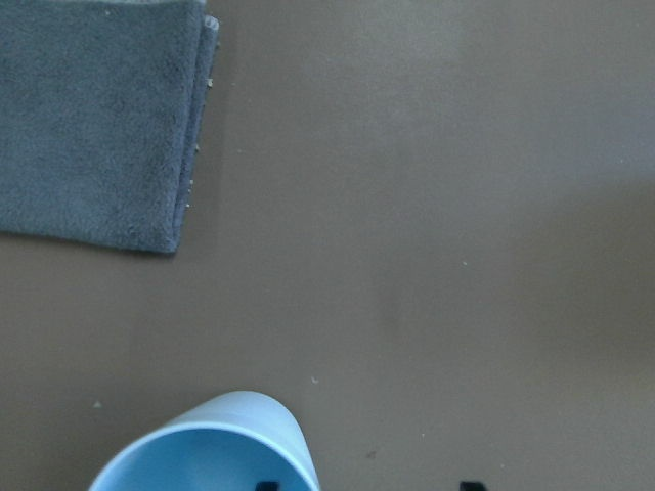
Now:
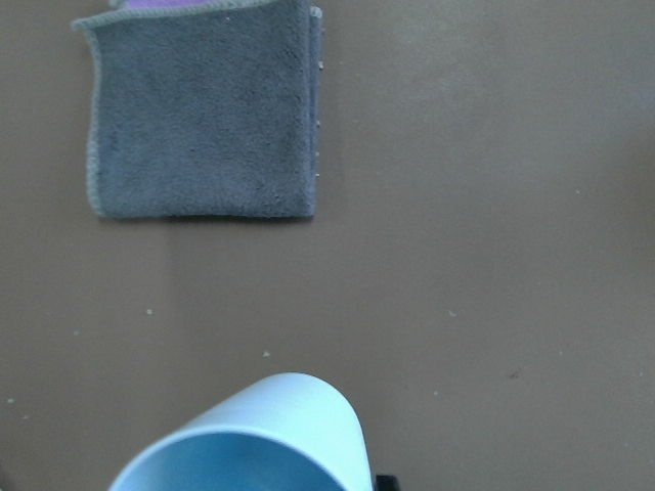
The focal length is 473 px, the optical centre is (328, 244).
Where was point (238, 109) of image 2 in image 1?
[103, 119]
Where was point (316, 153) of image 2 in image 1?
[190, 182]
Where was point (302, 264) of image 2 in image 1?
[155, 306]
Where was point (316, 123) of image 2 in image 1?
[194, 147]
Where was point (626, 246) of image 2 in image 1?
[507, 329]
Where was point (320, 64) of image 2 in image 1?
[209, 82]
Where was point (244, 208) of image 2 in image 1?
[91, 234]
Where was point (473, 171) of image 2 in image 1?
[359, 227]
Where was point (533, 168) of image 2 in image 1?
[423, 233]
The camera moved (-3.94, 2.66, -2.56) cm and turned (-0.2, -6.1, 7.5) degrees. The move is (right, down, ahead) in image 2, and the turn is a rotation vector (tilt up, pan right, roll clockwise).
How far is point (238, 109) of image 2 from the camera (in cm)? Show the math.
Same point in image 1: (103, 119)
Lens distortion: small
With the camera's turn undone = (103, 119) rotated by (0.2, 6.1, -7.5) degrees = (148, 149)
Disparity in x = 148 - 238 = -90 px
Pixels from centre = 148 - 328 = -180 px
Depth = (focal length * move right - pixels from centre * move ahead) / disparity = (473 * (-3.94) - (-180) * (-2.56)) / (-90) = (-1863.62 - 460.8) / (-90) = -2324.42 / (-90) = 25.8 cm
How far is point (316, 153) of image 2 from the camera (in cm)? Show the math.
Same point in image 1: (190, 182)
Lens distortion: small
With the camera's turn undone = (190, 182) rotated by (0.2, 6.1, -7.5) degrees = (236, 197)
Disparity in x = 236 - 316 = -80 px
Pixels from centre = 236 - 328 = -92 px
Depth = (focal length * move right - pixels from centre * move ahead) / disparity = (473 * (-3.94) - (-92) * (-2.56)) / (-80) = (-1863.62 - 235.52) / (-80) = -2099.14 / (-80) = 26.2 cm
